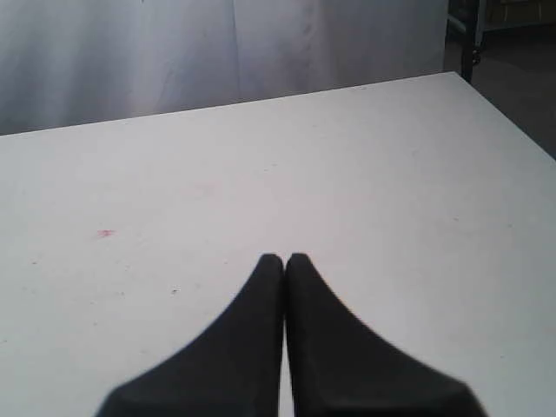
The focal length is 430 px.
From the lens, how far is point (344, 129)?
0.57m

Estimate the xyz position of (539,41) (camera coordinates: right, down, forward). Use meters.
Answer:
(1.566, -0.895, 2.582)

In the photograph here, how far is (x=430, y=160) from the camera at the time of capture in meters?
0.48

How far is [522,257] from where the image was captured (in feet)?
1.16

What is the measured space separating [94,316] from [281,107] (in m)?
0.40

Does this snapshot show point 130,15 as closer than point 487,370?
No

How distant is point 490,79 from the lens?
224.1 centimetres

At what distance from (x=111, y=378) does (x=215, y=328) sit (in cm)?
27.6

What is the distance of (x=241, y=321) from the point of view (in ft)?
0.26

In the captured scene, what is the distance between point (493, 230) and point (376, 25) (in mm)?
505

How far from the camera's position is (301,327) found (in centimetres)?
7.9

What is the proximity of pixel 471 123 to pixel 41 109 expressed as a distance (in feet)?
2.49

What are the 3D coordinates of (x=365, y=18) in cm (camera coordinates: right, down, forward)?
(15.5, -30.2, 75.6)

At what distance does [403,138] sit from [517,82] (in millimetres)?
2002

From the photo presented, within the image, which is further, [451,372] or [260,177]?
[260,177]

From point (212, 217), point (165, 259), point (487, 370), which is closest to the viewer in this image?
point (487, 370)

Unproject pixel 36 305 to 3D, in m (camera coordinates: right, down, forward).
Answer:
(-0.208, 0.099, 0.374)

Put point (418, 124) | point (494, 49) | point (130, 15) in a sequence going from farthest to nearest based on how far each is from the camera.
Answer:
point (494, 49)
point (130, 15)
point (418, 124)

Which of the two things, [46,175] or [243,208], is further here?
[46,175]

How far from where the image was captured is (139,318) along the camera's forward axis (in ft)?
1.15

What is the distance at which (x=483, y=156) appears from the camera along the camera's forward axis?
18.75 inches

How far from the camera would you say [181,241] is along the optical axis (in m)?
0.42
